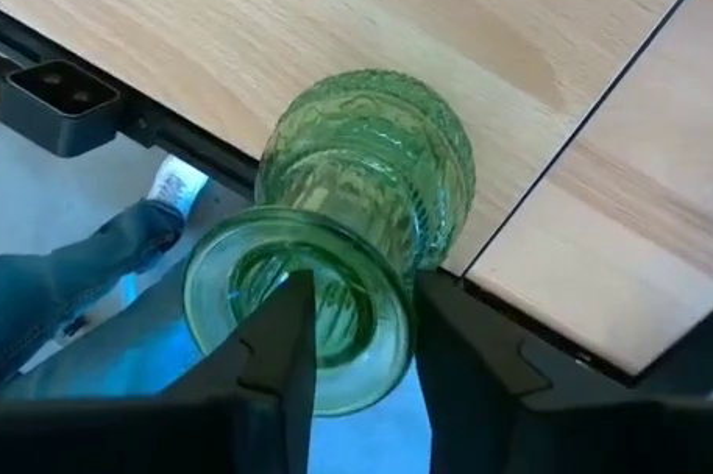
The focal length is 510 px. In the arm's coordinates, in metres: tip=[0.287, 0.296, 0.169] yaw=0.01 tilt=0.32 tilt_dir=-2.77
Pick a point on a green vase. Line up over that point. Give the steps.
Green vase: pixel (365, 178)
Where the gripper would land: (373, 289)
Error right in the image ≈ -0.009 m
Error up in the image ≈ 0.012 m
Image right, in the arm's axes = (cos(yaw), sin(yaw)) = (cos(0.01), sin(0.01)) = (1.000, 0.010)
Image up, in the arm's axes = (-sin(yaw), cos(yaw)) = (-0.010, 1.000)
Move = error right · image right + error up · image up = -0.009 · (1.000, 0.010) + 0.012 · (-0.010, 1.000) = (-0.009, 0.012) m
New position = tip + move = (0.287, 0.296) + (-0.009, 0.012) = (0.278, 0.308) m
Distance to move = √((-0.009)² + 0.012²) = 0.015 m
Lined up to begin with (within 0.02 m)? 0.015 < 0.02, so yes
